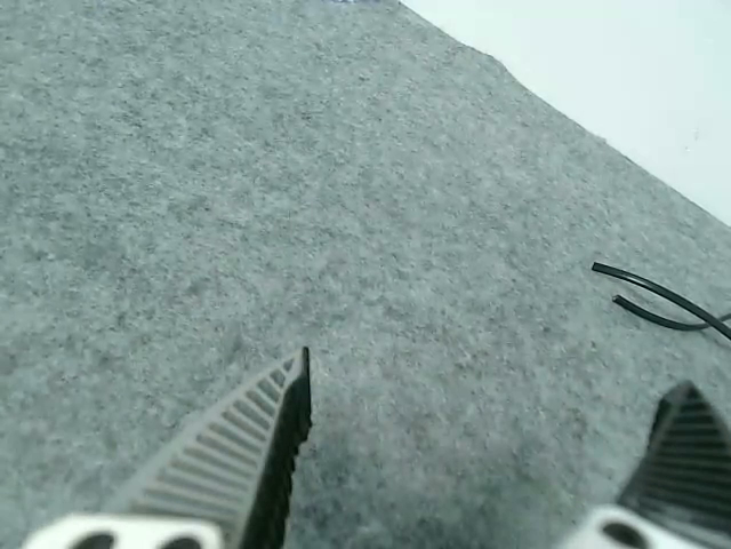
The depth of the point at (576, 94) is 16in.
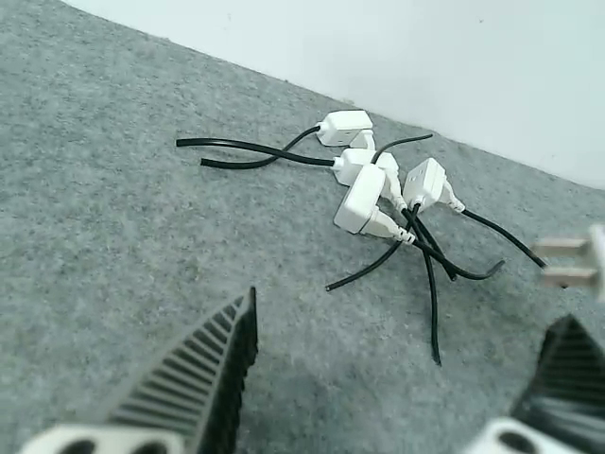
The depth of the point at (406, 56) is 18in.
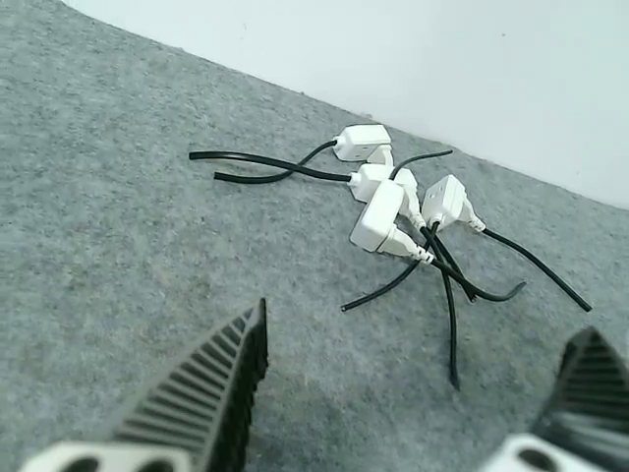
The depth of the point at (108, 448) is 3in.
